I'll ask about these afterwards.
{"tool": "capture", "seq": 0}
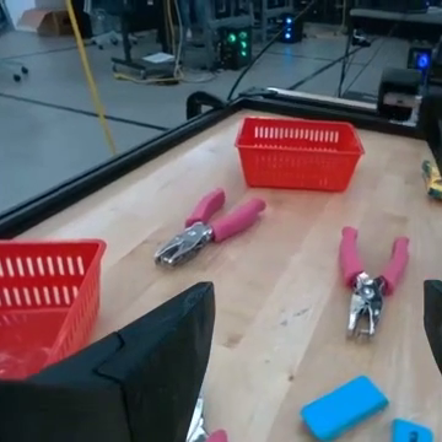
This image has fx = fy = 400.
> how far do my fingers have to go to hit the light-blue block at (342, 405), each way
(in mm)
28 to the right / 126 down / 89 forward
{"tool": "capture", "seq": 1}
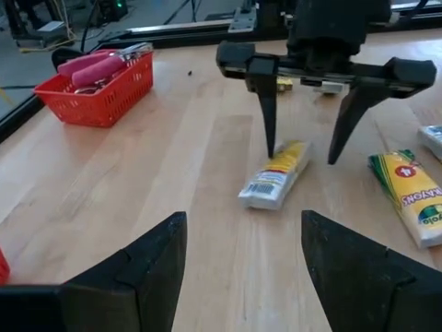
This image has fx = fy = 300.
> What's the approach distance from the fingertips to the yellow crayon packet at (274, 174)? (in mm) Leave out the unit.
151
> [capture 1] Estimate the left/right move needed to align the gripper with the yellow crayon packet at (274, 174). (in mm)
43 to the right
